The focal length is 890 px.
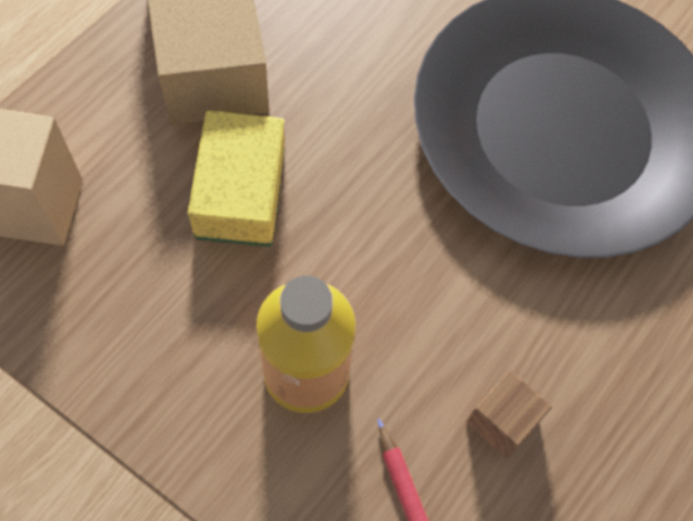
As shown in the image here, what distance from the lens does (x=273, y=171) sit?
0.649 m

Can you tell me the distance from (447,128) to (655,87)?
187 mm

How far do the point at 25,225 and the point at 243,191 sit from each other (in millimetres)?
152

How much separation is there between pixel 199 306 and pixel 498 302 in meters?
0.220

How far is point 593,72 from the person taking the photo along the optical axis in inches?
29.31

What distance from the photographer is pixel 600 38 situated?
752 mm

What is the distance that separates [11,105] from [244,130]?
0.190 metres

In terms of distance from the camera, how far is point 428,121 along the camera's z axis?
2.283 ft

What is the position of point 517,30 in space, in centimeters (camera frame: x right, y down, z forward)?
(14.4, -19.3, 74.9)

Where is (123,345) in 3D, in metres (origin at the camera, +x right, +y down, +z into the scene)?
(-0.156, 0.060, 0.631)

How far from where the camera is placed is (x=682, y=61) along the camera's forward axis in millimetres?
732

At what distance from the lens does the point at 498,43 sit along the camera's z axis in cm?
74.5

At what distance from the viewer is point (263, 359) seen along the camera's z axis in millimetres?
559

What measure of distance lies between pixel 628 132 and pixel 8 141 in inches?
18.45

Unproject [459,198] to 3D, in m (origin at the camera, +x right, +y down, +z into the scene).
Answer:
(0.085, -0.047, 0.664)

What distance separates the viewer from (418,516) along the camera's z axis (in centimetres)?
57.6

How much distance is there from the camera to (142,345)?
0.632 meters
